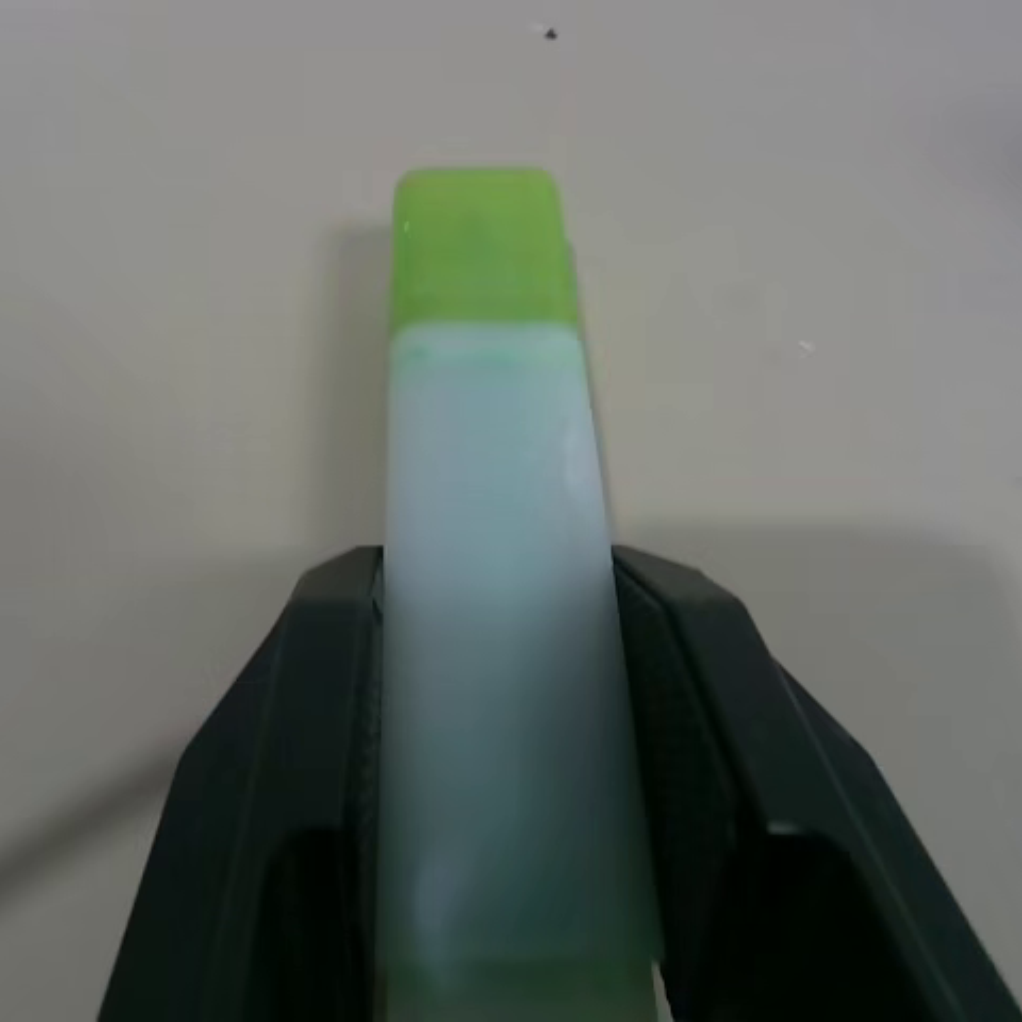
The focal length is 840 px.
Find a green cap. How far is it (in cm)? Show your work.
Position in the image: (480, 250)
Opposite edges: (394, 250), (564, 244)
Apparent span = √((564 - 394)² + (250 - 244)²) = 170 px
Actual span ≈ 2.3 cm
Depth = focal length · actual span / apparent span = 840 · 2.3 / 170 = 11.4 cm
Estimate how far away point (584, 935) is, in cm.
7.0
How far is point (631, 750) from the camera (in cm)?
7.7
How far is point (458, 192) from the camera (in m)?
0.120
